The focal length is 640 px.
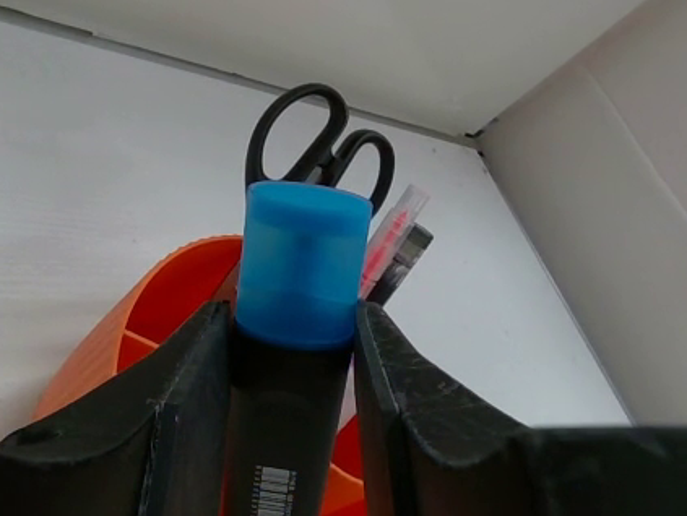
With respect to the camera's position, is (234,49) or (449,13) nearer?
(234,49)

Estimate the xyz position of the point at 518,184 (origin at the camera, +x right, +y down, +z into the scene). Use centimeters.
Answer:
(22.0, -9.3, 80.6)

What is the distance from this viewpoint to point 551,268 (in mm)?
782

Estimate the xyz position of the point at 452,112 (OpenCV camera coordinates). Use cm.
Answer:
(12.3, -16.5, 72.3)

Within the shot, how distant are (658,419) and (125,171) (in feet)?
2.06

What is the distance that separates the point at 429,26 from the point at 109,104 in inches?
12.20

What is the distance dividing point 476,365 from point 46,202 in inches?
13.40

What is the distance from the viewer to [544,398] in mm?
557

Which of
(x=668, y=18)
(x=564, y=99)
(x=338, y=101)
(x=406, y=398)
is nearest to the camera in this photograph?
(x=406, y=398)

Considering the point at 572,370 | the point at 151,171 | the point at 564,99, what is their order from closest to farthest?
the point at 151,171, the point at 572,370, the point at 564,99

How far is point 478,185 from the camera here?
70.8cm

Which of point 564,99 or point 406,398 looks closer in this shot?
point 406,398

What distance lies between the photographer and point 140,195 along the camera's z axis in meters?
0.35

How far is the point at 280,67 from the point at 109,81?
0.18 m

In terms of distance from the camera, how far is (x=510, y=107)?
0.81 m

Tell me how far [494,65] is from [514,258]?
0.20m

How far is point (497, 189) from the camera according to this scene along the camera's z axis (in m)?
0.75

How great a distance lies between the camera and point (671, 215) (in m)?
0.70

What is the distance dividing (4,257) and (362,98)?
414mm

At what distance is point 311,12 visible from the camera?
0.48 m

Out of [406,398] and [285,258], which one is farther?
[285,258]

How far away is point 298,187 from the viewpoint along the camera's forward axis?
0.419ft

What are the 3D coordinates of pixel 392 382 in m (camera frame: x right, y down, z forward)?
(0.007, 0.018, 0.093)
